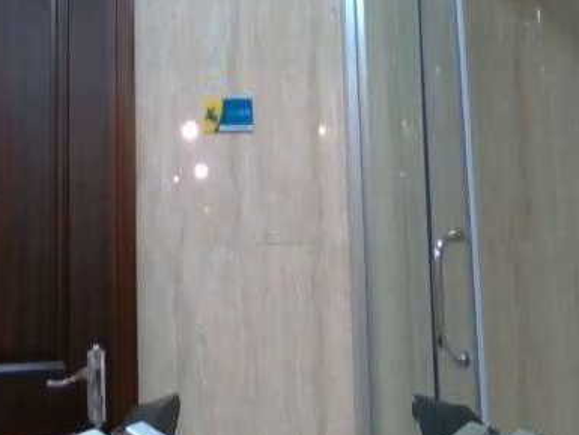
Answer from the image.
<question>Tell me if pixel [472, 265] is beyond 0.35 metres from the camera. Answer yes or no.</question>
<answer>Yes</answer>
<question>At what distance from the camera does pixel [318, 167] appear (meters)? Number only.</question>
<answer>1.200</answer>
<question>how far away is pixel [318, 167] from pixel [87, 277]
In meters, please. Number only.</question>
<answer>0.604</answer>
<question>How far away from the viewer does pixel [87, 277] sit (meters)? Number only.</question>
<answer>1.179</answer>
